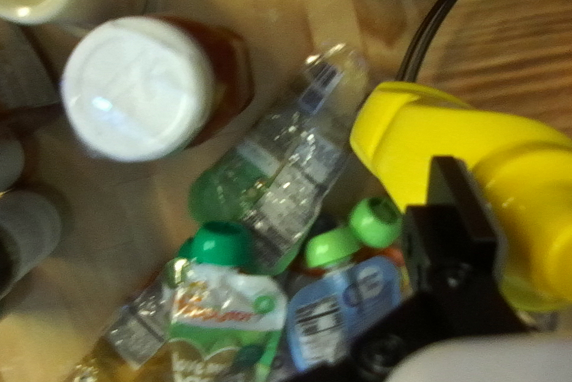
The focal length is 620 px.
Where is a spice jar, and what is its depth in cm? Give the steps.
Location: (158, 72)
Edges: (146, 16), (166, 155)
Size in the image = √((166 − 146)² + (155 − 16)²) = 140 px
Real size ≈ 5.1 cm
Distance = focal length × real size / size in the image = 620 × 5.1 / 140 = 22.6 cm
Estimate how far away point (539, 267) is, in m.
0.134
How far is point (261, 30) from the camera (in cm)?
36.7
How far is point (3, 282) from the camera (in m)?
0.296
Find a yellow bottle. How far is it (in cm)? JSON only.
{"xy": [553, 194], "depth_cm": 14.1}
